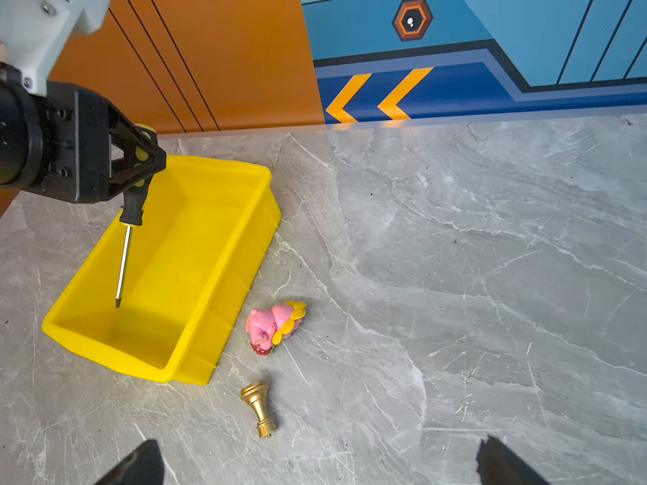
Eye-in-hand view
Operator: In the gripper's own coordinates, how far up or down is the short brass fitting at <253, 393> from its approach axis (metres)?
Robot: 0.147 meters down
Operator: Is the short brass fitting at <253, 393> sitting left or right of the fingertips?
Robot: left
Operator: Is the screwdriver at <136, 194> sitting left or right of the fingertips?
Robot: left
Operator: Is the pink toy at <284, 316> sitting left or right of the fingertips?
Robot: left
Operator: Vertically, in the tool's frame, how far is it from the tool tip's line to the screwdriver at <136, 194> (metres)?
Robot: 0.019 meters up
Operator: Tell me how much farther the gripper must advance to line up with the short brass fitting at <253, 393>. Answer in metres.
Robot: 0.164 meters
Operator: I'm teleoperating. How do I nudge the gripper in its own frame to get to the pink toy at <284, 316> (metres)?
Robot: 0.033 meters left, then 0.098 meters down, then 0.213 meters forward
